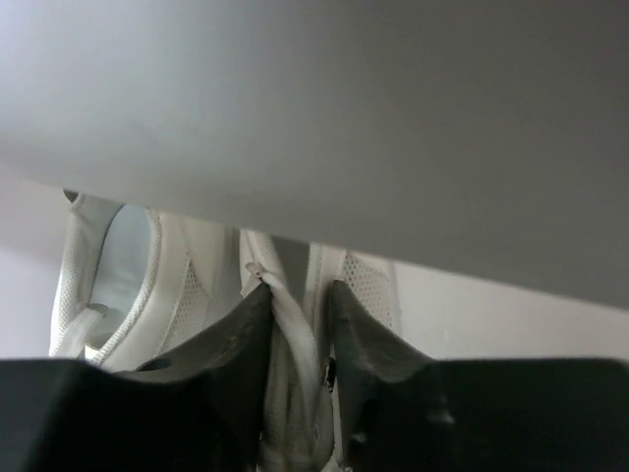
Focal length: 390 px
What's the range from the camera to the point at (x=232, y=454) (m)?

Looks like 0.077m.

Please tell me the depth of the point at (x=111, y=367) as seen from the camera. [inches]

Depth: 5.3in.

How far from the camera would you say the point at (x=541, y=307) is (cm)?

Somewhere near 18.9cm.

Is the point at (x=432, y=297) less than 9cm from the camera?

no

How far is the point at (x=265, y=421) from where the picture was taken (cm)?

It's roughly 11.4cm from the lens.

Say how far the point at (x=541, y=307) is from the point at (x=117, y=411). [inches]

Straight line: 7.8in.

